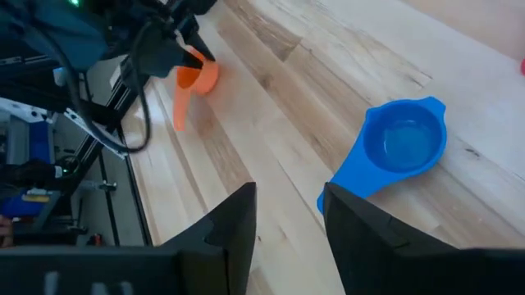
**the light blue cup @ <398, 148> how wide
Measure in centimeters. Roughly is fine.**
6 cm

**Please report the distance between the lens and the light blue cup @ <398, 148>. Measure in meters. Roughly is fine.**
0.25 m

